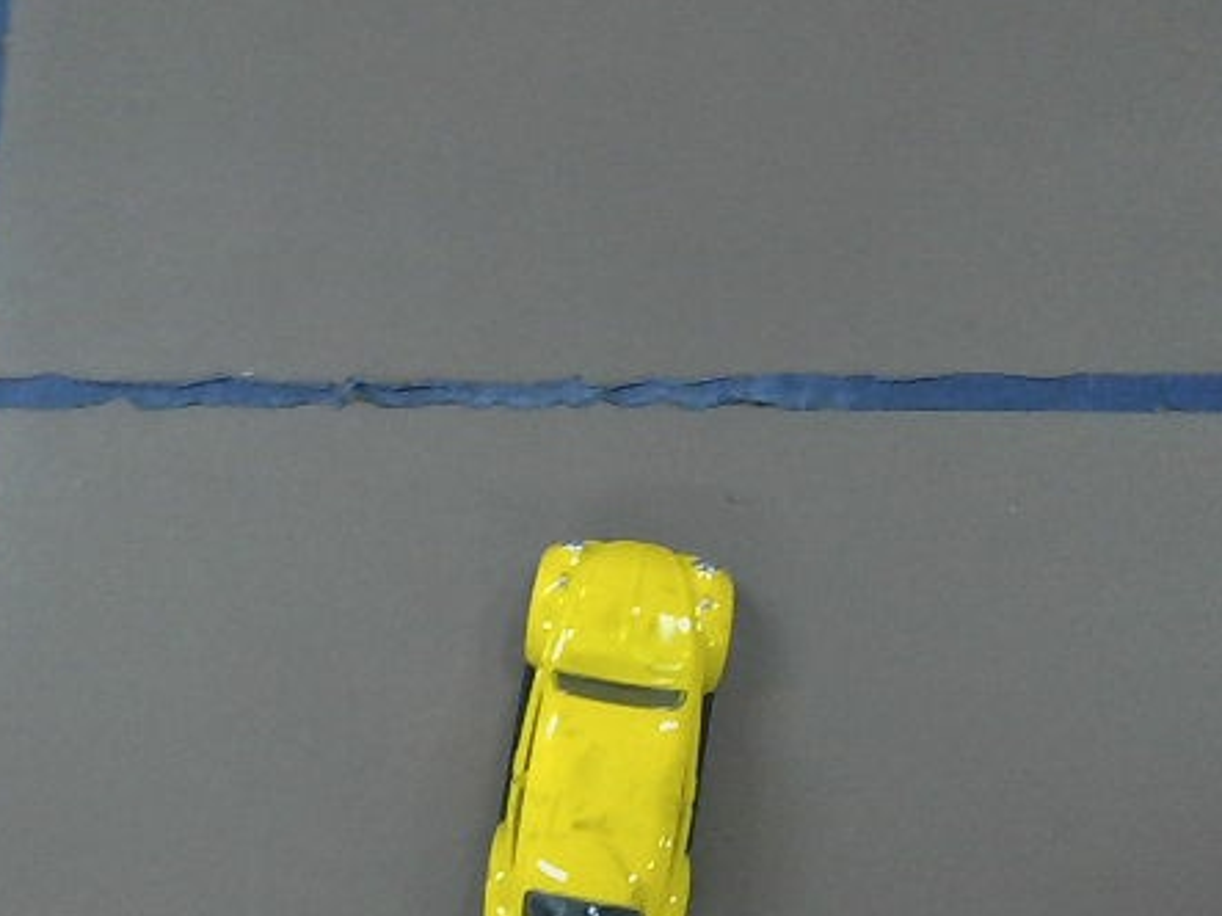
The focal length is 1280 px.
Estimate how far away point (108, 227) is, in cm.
34.6
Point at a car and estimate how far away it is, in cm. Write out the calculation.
Position in the image: (627, 616)
Opposite edges: (511, 753), (696, 783)
Span in the image = √((696 - 511)² + (783 - 753)²) = 187 px
Real span ≈ 4.3 cm
Distance = focal length × real span / span in the image = 1280 × 4.3 / 187 = 29.4 cm
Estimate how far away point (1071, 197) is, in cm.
32.6
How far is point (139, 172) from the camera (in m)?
0.348
